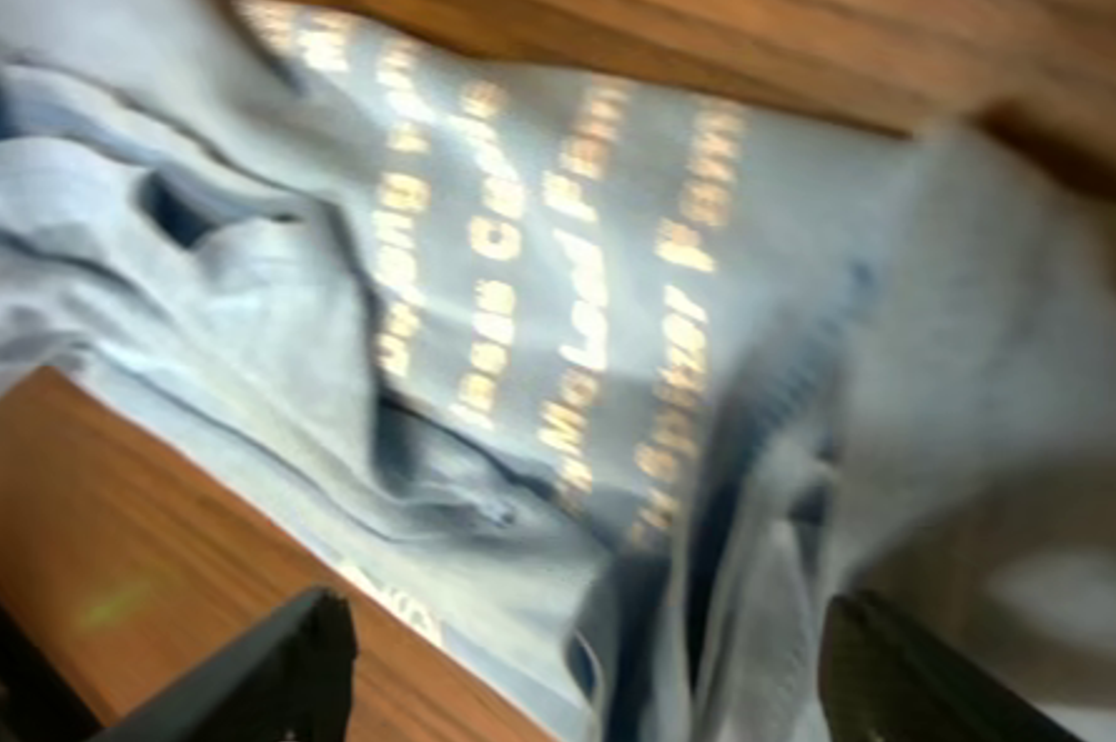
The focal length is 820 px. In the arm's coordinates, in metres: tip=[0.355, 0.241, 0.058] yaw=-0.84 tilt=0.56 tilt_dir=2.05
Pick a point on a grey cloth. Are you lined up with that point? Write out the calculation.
Grey cloth: pixel (650, 359)
Where the gripper would land: (730, 481)
Gap right in the picture ≈ -0.020 m
Gap up in the picture ≈ 0.014 m
Picture right, in the arm's axes = (cos(yaw), sin(yaw)) = (cos(-0.84), sin(-0.84)) = (0.667, -0.745)
Picture up, in the arm's axes = (-sin(yaw), cos(yaw)) = (0.745, 0.667)
Move = gap right × picture right + gap up × picture up = -0.020 × (0.667, -0.745) + 0.014 × (0.745, 0.667) = (-0.003, 0.024) m
New position = tip + move = (0.355, 0.241) + (-0.003, 0.024) = (0.352, 0.265) m
Distance to move = √((-0.003)² + 0.024²) = 0.024 m
Lined up (within 0.02 m)? 0.024 ≥ 0.02, so no
